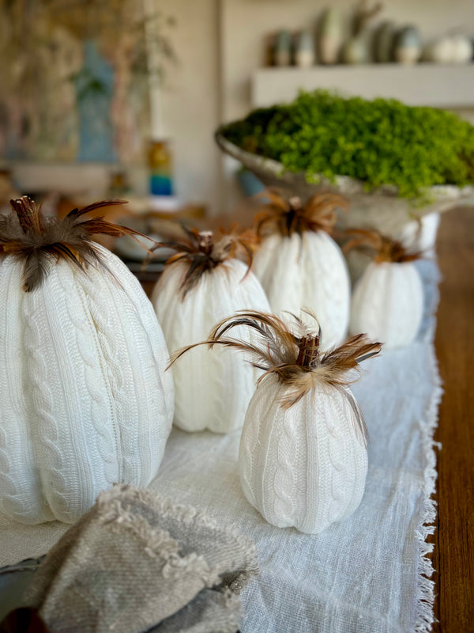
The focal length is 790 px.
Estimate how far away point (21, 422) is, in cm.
53.9
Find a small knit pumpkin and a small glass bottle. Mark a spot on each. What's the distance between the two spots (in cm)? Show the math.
Small knit pumpkin: at (299, 422), depth ≈ 53.7 cm
Small glass bottle: at (160, 168), depth ≈ 257.1 cm
Offset in the image plane ≈ 62.4 cm
Depth offset = 257.1 − 53.7 = 203.4 cm
Straight-line distance = √(offset in the image plane² + depth offset²) = √(62.4² + 203.4²) = 212.8 cm
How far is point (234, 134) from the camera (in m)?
1.032
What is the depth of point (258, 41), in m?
2.643
